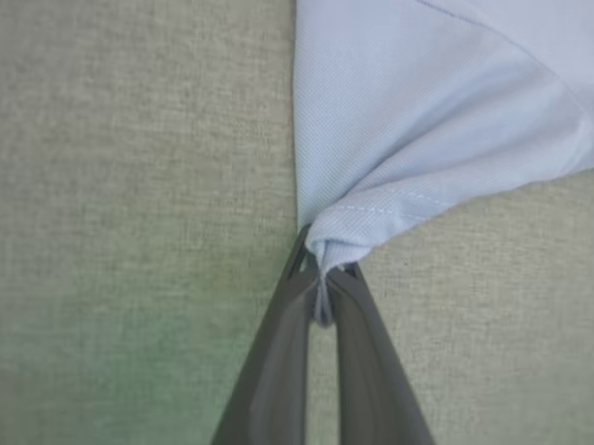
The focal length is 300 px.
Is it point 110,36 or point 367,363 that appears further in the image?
point 110,36

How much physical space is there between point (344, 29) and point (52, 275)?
12.4 centimetres

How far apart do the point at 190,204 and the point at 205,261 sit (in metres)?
0.019

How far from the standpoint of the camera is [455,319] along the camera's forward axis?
0.397 ft

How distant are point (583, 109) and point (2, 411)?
0.244 metres

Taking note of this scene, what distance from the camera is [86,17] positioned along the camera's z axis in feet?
0.296

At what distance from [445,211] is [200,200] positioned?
92 mm

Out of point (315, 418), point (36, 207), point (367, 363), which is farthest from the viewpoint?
point (315, 418)

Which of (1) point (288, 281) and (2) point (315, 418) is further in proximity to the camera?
(2) point (315, 418)

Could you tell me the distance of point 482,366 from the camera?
126 millimetres

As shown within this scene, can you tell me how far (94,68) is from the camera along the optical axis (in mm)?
90

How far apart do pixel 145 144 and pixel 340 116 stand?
65 mm

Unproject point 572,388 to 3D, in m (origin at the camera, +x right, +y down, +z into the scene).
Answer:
(0.138, 0.084, 0.141)

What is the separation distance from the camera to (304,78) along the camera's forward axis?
0.339ft

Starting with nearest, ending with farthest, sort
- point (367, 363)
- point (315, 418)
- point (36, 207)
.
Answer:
point (367, 363) → point (36, 207) → point (315, 418)

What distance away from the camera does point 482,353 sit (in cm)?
12.5

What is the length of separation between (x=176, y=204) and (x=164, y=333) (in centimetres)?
4.0

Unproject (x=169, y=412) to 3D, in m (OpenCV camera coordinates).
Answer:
(-0.040, 0.060, 0.097)

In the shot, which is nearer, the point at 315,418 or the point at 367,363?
the point at 367,363

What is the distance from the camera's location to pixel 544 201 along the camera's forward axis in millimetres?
129

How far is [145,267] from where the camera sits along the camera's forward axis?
0.094 meters

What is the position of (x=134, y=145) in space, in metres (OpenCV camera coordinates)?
(-0.049, -0.024, 0.093)

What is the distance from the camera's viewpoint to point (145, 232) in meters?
0.093
